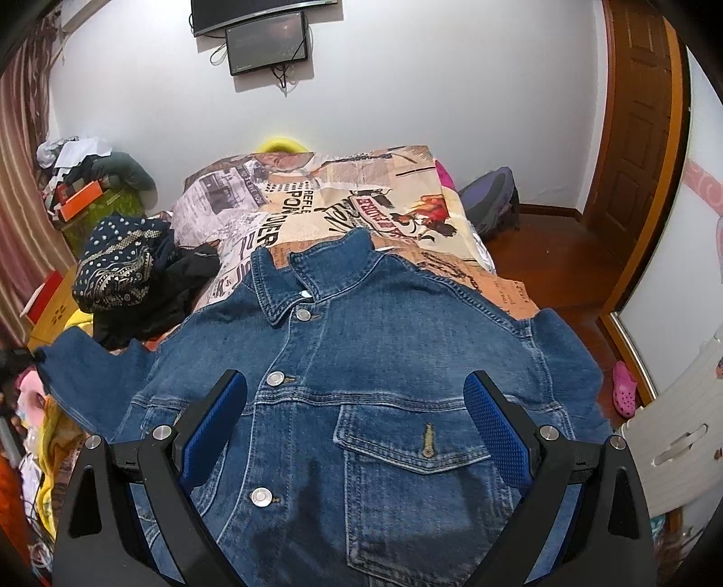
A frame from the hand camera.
Give the depth of the newspaper-print bedspread located at (362,199) relative to the camera. Answer in cm. A rough figure will do.
roughly 64 cm
For this image, determine the depth of the spot at pixel (338,138). Answer in cm. A rough figure will do.
roughly 126 cm
I want to know how far the spot at pixel (148,404) is from the camera. Answer in cm. A rough figure will do.
roughly 24 cm
Camera-to-spot at pixel (523,118) range in cm? A rough figure will do.
roughly 112 cm
Verify: the spot at pixel (479,334) has smaller depth from the camera than the spot at pixel (320,378). Reply YES or NO.
NO
Distance from the newspaper-print bedspread located at (362,199) to the spot at pixel (338,138) in cm? A rough figure will do.
roughly 86 cm
please estimate depth for the spot at pixel (351,73)
Answer in cm. A rough figure will do.
roughly 101 cm
